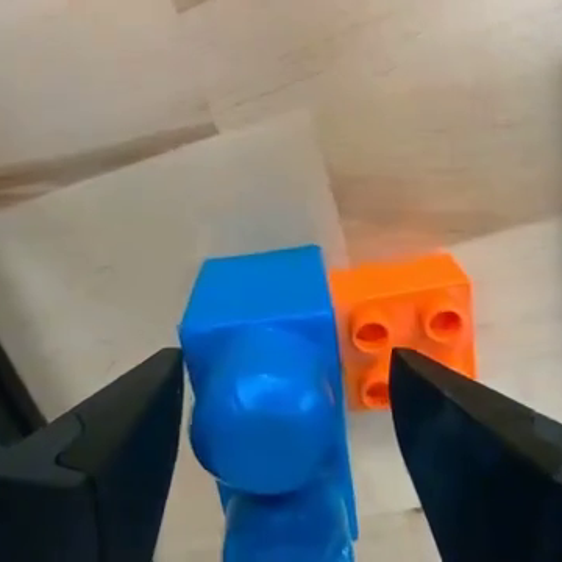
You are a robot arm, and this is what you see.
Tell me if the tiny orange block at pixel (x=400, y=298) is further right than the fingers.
Yep.

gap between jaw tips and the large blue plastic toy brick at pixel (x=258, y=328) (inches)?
0.8 in.

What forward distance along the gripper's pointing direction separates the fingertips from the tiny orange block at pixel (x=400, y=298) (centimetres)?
1.2 cm.

